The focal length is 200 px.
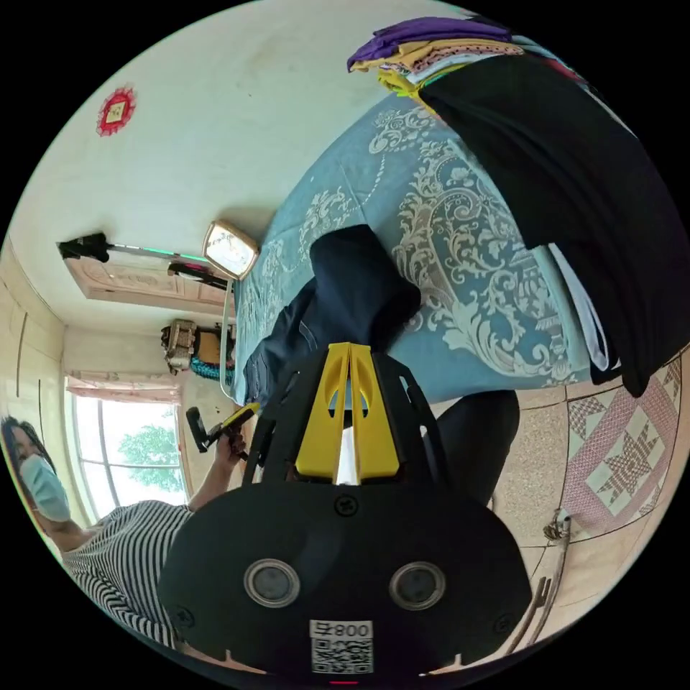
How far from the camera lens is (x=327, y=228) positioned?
1.588ft

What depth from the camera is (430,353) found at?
9.80 inches

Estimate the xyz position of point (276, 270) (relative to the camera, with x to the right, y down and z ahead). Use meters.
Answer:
(-0.288, -0.324, 0.731)

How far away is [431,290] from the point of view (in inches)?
10.13

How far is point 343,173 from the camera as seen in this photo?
452 millimetres

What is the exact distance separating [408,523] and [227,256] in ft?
4.457

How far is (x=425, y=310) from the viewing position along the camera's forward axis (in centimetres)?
26.1

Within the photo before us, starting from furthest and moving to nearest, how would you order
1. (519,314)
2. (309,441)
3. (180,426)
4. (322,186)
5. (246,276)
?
(180,426) > (246,276) > (322,186) > (519,314) > (309,441)

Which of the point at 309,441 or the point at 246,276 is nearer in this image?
the point at 309,441

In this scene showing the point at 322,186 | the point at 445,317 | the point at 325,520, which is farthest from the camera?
the point at 322,186

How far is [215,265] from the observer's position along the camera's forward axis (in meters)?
1.046

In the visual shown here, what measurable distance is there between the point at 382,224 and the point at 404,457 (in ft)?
1.307

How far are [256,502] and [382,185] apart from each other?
51.1 cm

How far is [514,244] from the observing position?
0.172m

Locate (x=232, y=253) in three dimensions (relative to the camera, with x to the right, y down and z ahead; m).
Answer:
(-0.678, -0.576, 0.977)

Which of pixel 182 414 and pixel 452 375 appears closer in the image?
pixel 452 375

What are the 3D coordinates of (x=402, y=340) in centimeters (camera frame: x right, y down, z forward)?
(7.6, -1.8, 28.4)

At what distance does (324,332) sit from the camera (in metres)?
0.419

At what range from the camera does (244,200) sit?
0.735 meters

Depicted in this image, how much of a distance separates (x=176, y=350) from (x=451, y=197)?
253.0cm

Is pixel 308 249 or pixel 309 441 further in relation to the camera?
pixel 308 249

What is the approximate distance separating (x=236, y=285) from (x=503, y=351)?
4.699 feet

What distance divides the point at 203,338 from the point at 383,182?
2.472 m
